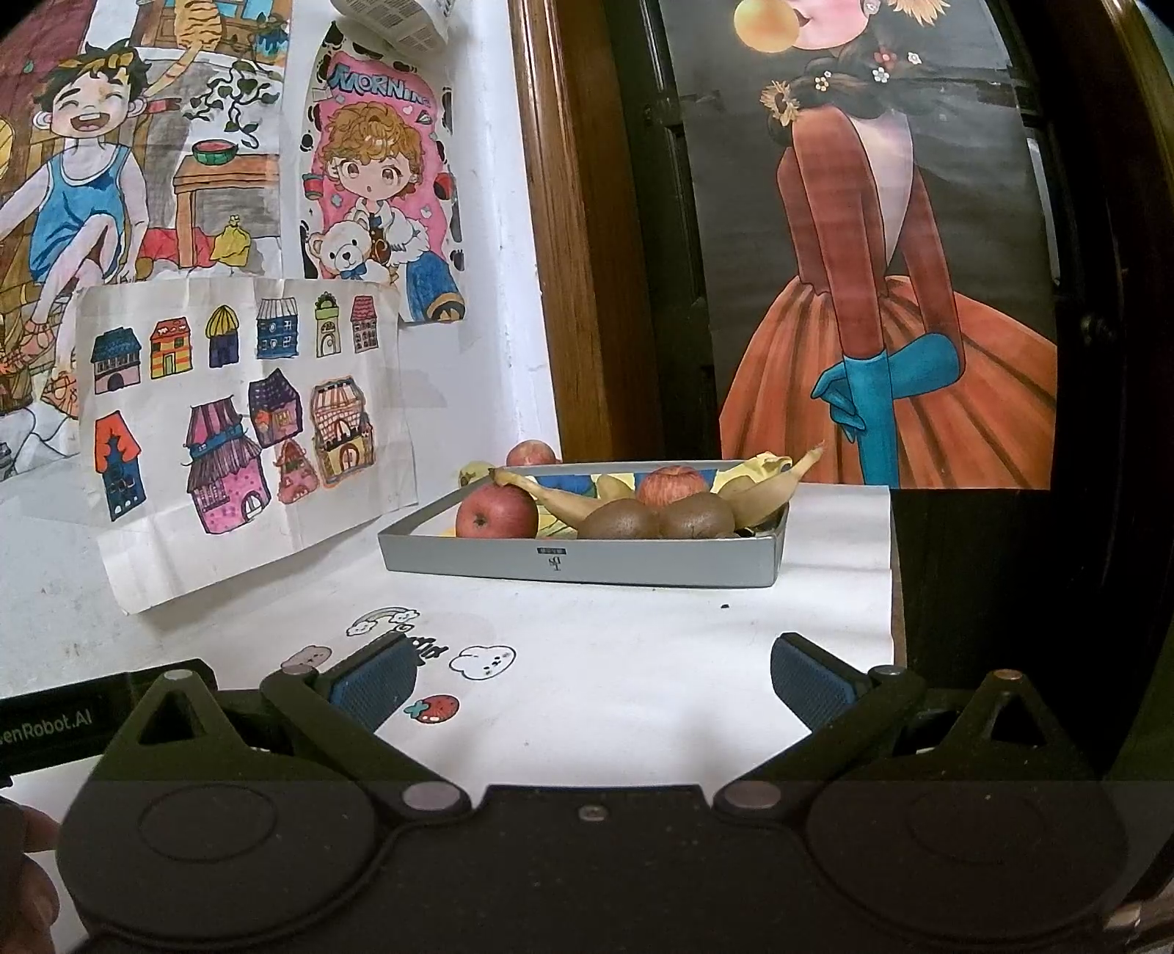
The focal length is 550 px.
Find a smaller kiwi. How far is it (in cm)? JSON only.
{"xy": [625, 518], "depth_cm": 41.1}
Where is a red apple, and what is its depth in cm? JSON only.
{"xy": [495, 511], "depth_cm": 44.2}
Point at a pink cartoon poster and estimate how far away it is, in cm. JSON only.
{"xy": [381, 213], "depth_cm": 53.5}
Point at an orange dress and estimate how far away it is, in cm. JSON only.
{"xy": [988, 428], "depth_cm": 71.0}
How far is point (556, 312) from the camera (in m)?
0.72
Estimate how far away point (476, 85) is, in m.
0.64
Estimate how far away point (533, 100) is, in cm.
62.7
